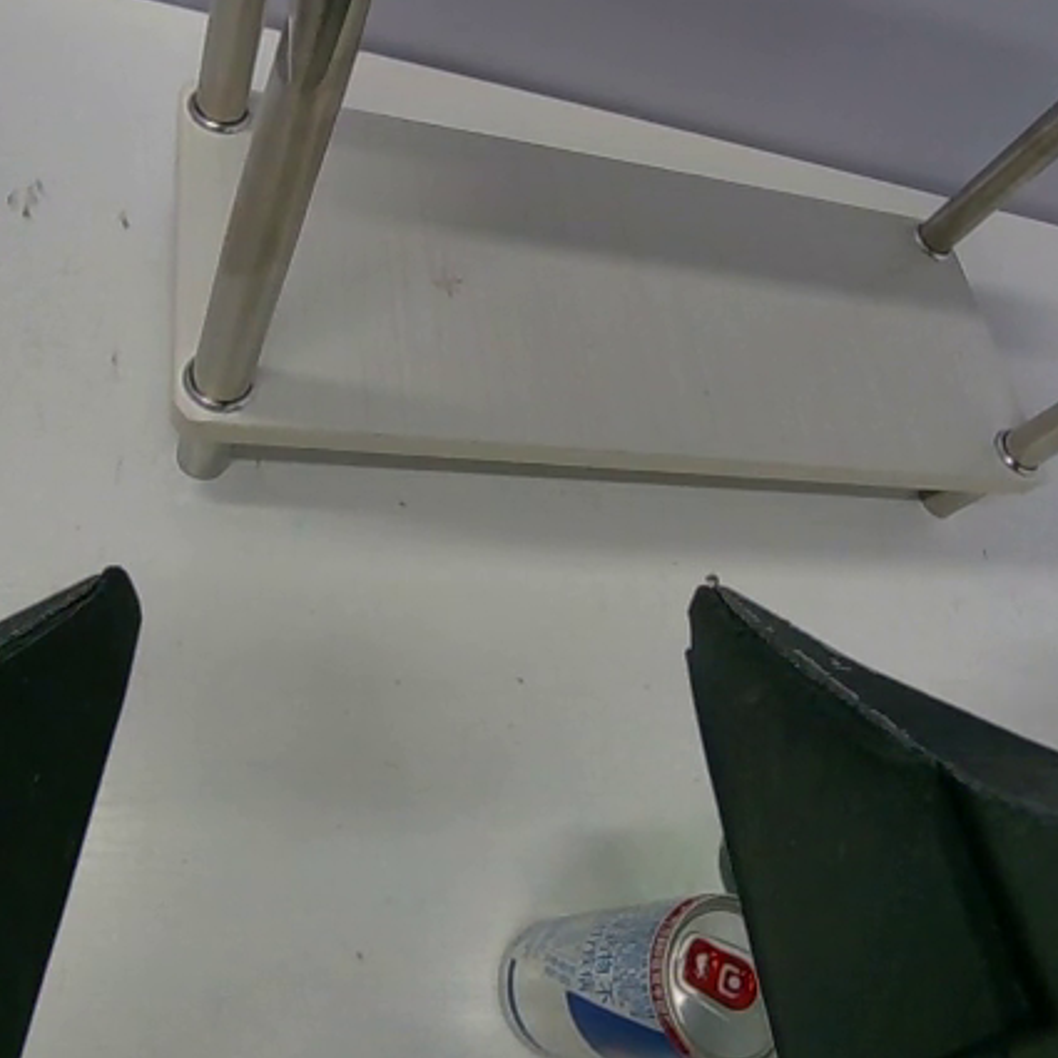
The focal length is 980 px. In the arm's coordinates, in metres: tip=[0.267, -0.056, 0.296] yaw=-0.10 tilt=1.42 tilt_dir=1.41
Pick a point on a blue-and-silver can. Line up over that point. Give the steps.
Blue-and-silver can: at (653, 984)
Going straight down, the gripper lands at: (186, 873)
Gap right in the picture ≈ 0.134 m
Gap up in the picture ≈ -0.041 m
Picture right, in the arm's axes = (cos(yaw), sin(yaw)) = (cos(-0.10), sin(-0.10)) = (0.995, -0.100)
Picture up, in the arm's axes = (-sin(yaw), cos(yaw)) = (0.100, 0.995)
Move = gap right · picture right + gap up · picture up = 0.134 · (0.995, -0.100) + (-0.041) · (0.100, 0.995) = (0.129, -0.054) m
Goal = tip + move = (0.267, -0.056) + (0.129, -0.054) = (0.396, -0.110) m
Length of the move = √(0.129² + (-0.054)²) = 0.140 m
Already lined up (within 0.02 m)? 0.140 ≥ 0.02, so no
